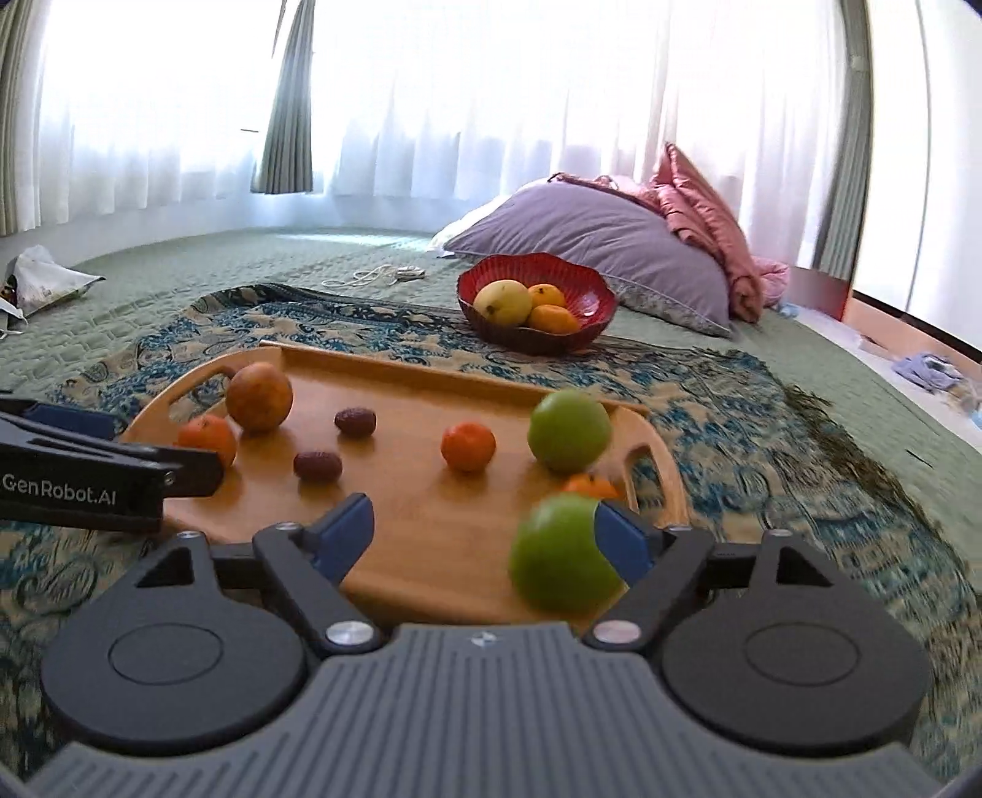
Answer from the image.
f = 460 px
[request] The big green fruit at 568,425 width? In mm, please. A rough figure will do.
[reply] 54 millimetres
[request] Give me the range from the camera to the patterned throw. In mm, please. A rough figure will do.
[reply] 343 millimetres
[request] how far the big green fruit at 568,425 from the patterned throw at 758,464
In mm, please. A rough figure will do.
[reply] 194 millimetres
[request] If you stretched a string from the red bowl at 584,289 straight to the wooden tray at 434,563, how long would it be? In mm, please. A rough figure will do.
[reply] 509 millimetres
